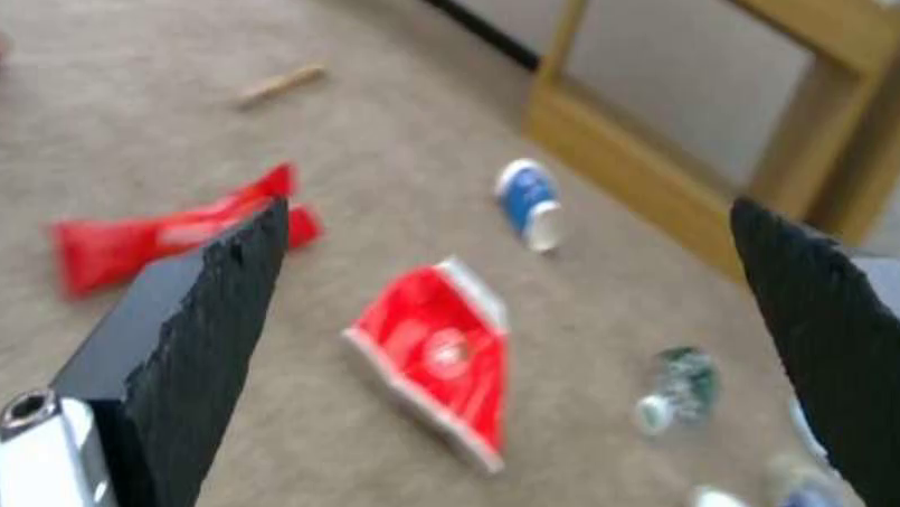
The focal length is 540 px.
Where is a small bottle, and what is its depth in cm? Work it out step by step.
Position in the image: (689, 386)
Edges: (658, 385), (711, 409)
Span in the image = sqrt((711 - 658)^2 + (409 - 385)^2) = 58 px
True span ≈ 7.3 cm
Distance = focal length * true span / span in the image = 540 * 7.3 / 58 = 68.0 cm
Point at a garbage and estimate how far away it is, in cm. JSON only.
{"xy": [432, 336], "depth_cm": 52.5}
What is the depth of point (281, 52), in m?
0.982
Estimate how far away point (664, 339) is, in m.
0.833
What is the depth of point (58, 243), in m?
0.461
